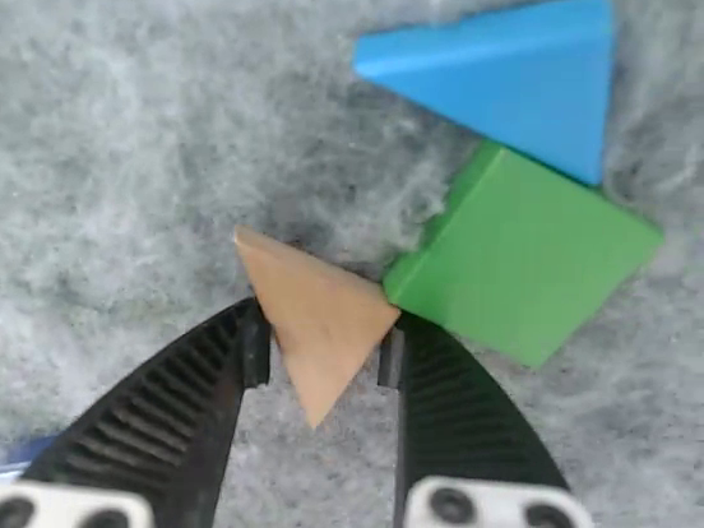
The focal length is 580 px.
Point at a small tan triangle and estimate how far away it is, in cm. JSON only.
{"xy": [319, 314], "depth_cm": 12.0}
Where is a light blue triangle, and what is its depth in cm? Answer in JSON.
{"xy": [506, 75], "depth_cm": 10.0}
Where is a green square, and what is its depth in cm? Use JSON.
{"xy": [522, 250], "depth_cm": 11.7}
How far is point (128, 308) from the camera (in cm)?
13.1
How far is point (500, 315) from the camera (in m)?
0.12
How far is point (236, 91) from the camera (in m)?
0.11
